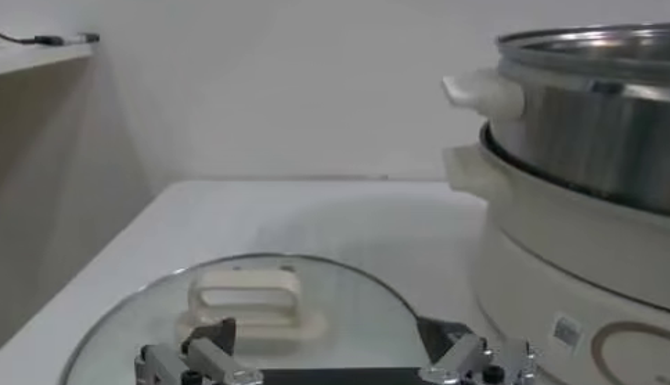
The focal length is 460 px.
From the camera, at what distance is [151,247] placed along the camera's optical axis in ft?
1.690

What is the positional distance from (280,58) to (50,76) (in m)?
0.350

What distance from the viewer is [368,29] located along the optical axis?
0.616 meters

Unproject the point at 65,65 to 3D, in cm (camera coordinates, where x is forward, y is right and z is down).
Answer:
(65.2, -39.8, -18.7)

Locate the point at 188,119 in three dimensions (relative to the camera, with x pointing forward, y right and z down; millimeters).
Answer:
(676, -220, -109)

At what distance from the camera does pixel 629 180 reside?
24.9cm

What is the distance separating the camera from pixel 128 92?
0.664 m

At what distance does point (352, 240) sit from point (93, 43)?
467 mm

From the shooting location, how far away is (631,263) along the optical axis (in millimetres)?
262

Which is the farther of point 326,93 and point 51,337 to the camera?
point 326,93

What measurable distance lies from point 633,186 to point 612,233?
3.1cm

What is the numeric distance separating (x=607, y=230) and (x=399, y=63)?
0.419 m

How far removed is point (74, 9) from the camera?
625 mm

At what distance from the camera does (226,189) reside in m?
0.671

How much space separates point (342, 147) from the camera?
0.681 m

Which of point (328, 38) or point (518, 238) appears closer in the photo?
point (518, 238)

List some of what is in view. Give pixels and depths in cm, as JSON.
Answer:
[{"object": "steamer", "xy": [633, 169], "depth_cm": 24.6}]

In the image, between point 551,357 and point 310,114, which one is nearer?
point 551,357
